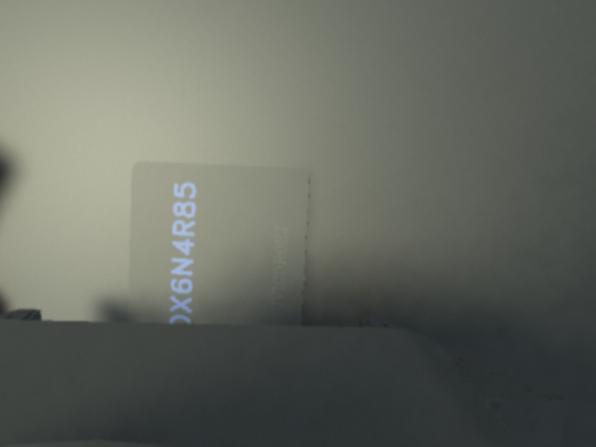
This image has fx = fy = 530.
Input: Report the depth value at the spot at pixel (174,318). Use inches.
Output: 6.3 in
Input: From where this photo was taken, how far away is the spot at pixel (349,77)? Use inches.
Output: 6.0 in
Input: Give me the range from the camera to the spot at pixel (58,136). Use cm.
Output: 16.0 cm
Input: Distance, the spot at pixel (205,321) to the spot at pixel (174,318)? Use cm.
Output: 1.0 cm
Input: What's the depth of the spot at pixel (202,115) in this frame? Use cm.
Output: 15.6 cm
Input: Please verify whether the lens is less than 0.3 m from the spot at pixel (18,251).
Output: yes
